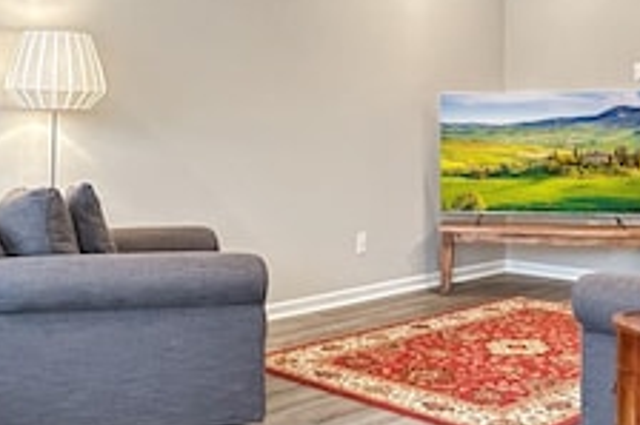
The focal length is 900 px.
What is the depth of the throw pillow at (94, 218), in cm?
363.1
